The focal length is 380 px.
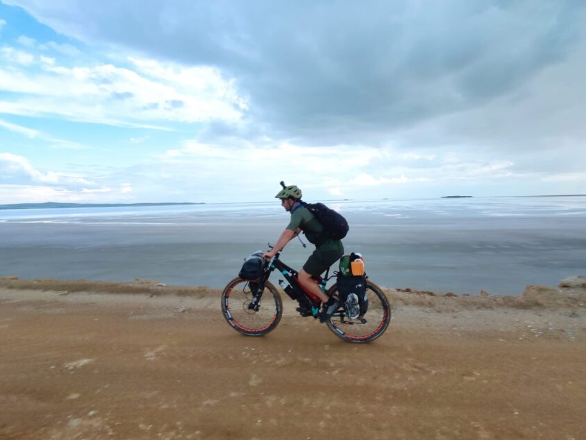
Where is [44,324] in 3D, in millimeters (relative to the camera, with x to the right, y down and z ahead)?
(-4034, 1699, 6283)

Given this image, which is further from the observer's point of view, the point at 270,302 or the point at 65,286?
the point at 65,286

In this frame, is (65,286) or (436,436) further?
(65,286)

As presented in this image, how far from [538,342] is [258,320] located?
153 inches

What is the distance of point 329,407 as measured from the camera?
11.6ft

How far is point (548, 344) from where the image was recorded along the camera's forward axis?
15.9ft

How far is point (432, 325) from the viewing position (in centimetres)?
574

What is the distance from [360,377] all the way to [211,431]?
1663 millimetres

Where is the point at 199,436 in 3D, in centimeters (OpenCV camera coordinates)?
(-77, 178, 319)

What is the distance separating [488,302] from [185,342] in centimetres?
514

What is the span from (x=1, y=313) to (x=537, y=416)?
8.21 m

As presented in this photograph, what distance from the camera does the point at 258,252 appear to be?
18.2ft

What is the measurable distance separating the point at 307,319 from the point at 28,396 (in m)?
3.67

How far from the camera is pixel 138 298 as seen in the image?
780 centimetres

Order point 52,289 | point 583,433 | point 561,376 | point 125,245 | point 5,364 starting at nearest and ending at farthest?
point 583,433 < point 561,376 < point 5,364 < point 52,289 < point 125,245

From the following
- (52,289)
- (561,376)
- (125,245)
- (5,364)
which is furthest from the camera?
(125,245)

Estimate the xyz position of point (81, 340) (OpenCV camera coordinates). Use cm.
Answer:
(-297, 170, 544)

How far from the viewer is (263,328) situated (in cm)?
566

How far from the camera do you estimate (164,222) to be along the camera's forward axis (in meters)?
38.4

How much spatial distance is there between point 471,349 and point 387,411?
1.95 meters

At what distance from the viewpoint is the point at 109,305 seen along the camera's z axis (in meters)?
7.33

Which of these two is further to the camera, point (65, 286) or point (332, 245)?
point (65, 286)

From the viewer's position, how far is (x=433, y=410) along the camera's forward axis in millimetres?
3423
